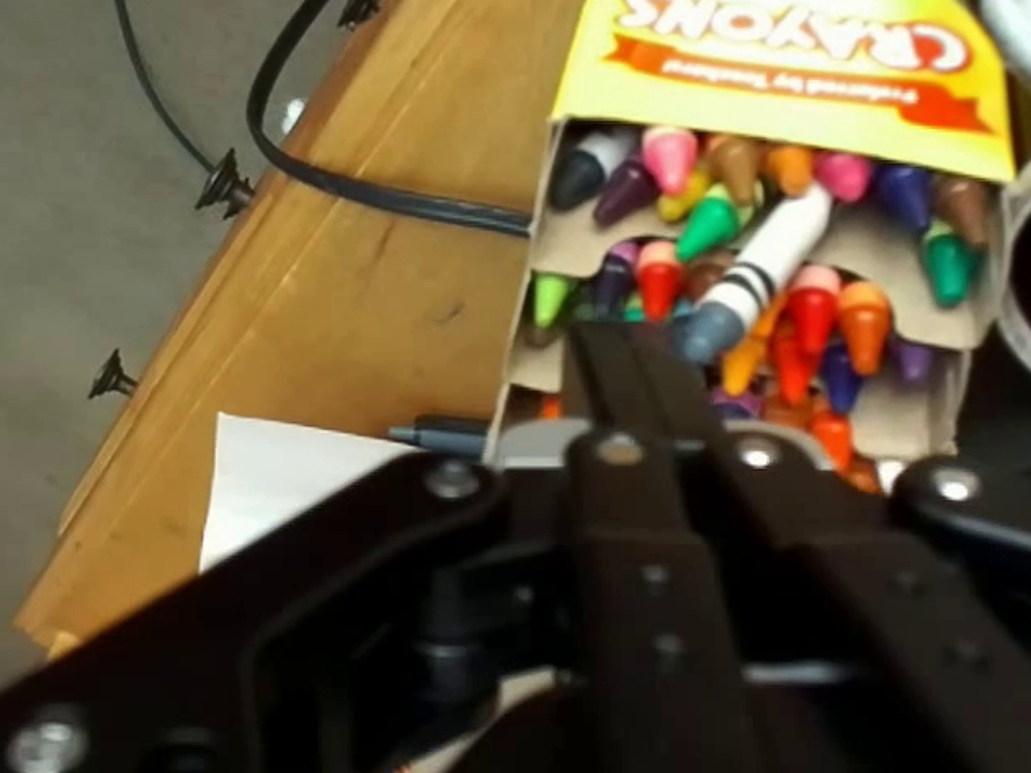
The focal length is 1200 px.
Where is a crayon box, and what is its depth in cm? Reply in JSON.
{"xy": [775, 30], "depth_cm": 21.7}
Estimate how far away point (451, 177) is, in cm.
33.6
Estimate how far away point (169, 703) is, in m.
0.090
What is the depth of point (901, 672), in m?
0.087
